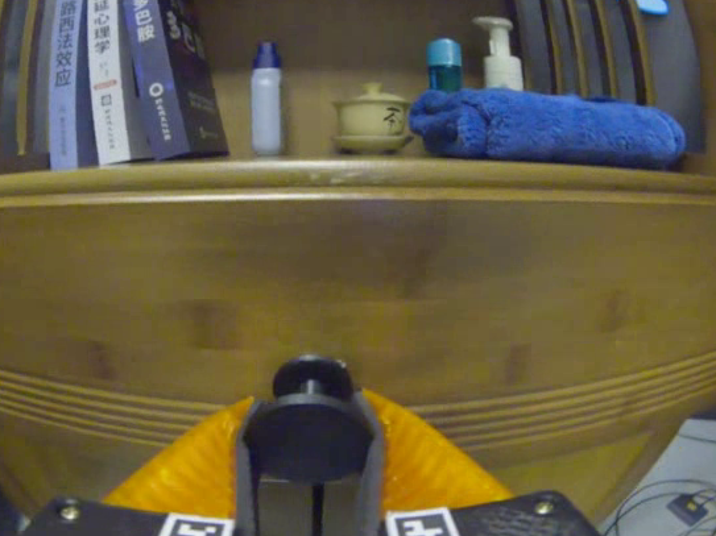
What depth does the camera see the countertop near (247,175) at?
16.2 cm
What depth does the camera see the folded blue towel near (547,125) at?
22.4 cm
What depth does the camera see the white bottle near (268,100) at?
38.9 cm
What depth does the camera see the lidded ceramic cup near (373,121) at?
39.2 cm
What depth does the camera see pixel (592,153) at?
23.0 cm
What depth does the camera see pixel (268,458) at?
12.5 cm
